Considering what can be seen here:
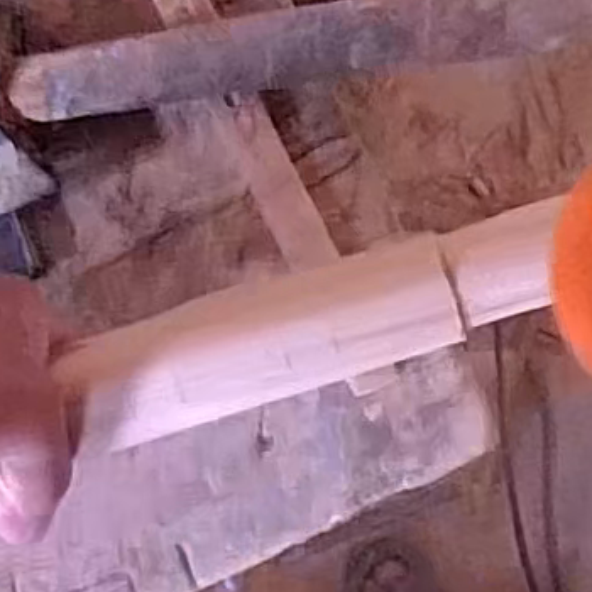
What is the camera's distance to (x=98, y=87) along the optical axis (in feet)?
1.345

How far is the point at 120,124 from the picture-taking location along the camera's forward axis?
433 mm

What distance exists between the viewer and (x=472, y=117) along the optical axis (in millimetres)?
1086

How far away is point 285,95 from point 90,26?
0.314 ft

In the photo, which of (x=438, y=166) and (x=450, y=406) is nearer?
(x=450, y=406)

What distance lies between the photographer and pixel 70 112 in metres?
0.417

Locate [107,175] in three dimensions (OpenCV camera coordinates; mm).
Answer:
(-84, -54, 440)

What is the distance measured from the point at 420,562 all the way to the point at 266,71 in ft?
2.655

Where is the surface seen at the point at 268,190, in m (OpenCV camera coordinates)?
(-0.012, -0.046, 0.422)

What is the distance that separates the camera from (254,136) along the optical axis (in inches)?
16.55

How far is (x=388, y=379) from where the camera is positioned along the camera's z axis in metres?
0.420

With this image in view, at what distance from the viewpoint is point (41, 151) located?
431 mm

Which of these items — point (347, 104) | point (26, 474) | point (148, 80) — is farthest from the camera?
point (347, 104)

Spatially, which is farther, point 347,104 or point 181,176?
point 347,104

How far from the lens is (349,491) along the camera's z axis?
0.433 m

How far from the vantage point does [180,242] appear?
43.6 centimetres

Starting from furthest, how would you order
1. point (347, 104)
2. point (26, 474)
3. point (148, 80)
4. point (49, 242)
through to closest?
point (347, 104) → point (49, 242) → point (148, 80) → point (26, 474)

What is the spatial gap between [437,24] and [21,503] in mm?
235

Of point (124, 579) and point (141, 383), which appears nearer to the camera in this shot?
point (141, 383)

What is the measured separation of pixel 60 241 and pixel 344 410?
0.484 feet

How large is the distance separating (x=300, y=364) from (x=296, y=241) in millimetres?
87

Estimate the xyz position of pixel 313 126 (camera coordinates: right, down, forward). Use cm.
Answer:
(0.8, -7.5, 42.7)

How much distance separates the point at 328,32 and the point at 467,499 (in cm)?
79.5
